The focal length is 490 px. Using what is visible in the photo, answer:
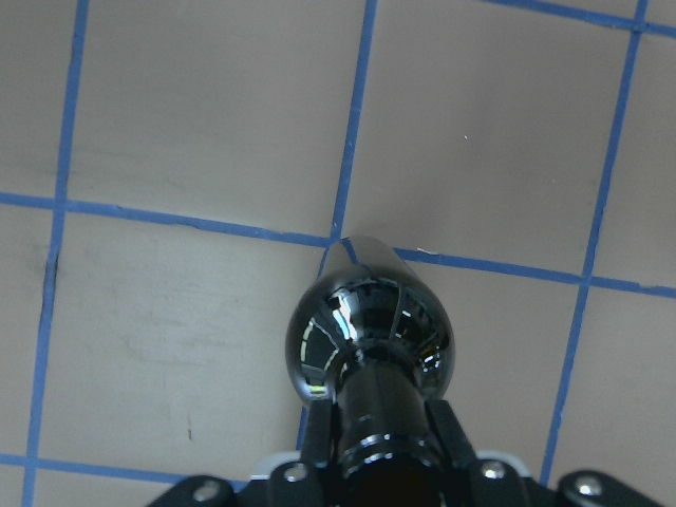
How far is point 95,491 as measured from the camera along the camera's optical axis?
0.448m

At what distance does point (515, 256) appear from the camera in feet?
1.492

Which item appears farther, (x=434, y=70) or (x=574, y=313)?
(x=574, y=313)

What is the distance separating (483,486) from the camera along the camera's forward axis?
0.353 ft

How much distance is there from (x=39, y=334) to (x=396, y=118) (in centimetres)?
37.1

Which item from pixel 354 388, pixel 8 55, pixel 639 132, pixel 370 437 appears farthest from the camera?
pixel 639 132

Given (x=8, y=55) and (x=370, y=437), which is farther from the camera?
(x=8, y=55)

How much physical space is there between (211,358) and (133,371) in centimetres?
7.1

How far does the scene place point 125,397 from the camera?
1.452ft

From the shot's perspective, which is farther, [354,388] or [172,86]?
[172,86]

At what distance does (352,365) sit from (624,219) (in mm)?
388

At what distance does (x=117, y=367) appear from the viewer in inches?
17.31

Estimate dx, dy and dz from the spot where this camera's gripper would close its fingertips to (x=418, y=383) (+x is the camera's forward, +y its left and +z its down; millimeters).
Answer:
(39, -19, -5)

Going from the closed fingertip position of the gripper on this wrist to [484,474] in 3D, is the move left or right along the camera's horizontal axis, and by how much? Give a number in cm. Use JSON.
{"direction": "right", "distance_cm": 2.1}

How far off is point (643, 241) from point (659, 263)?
2.7 cm

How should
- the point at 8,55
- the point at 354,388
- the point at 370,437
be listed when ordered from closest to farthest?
the point at 370,437 → the point at 354,388 → the point at 8,55

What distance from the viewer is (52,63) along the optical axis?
1.357ft

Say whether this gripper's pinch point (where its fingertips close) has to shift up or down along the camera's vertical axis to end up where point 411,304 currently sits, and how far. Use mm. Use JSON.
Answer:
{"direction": "up", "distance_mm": 36}

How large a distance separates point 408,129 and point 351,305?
0.274 m

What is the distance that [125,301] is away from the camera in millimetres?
435

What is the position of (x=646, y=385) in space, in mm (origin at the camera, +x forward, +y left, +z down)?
(474, -297, 129)

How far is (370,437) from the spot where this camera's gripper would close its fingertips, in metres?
0.037

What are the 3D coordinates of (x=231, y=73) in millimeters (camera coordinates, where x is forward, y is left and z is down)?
(424, 96, -156)

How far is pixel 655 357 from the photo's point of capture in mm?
472

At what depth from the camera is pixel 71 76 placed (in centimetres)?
41.6

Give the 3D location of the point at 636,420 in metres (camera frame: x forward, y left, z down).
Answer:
(0.477, -0.288, 0.165)

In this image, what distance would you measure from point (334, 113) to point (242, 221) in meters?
0.126
